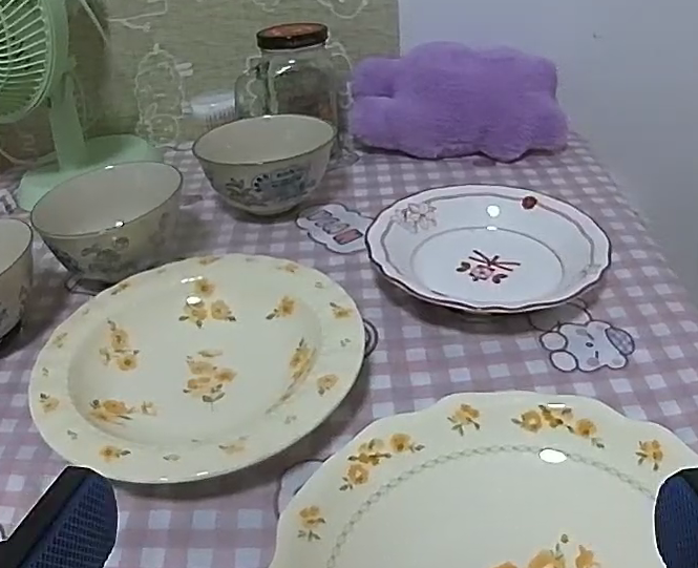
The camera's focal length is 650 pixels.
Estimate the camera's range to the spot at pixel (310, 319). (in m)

Looks like 0.404 m.

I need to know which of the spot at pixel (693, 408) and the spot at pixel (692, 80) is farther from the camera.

Looks like the spot at pixel (692, 80).

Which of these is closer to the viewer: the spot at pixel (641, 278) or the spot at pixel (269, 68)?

The spot at pixel (641, 278) is closer.

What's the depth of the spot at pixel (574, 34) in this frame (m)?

I'd say 0.679 m.

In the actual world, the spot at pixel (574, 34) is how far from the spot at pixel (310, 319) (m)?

Roughly 0.504 m.

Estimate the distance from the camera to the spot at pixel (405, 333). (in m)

Approximately 0.429 m.

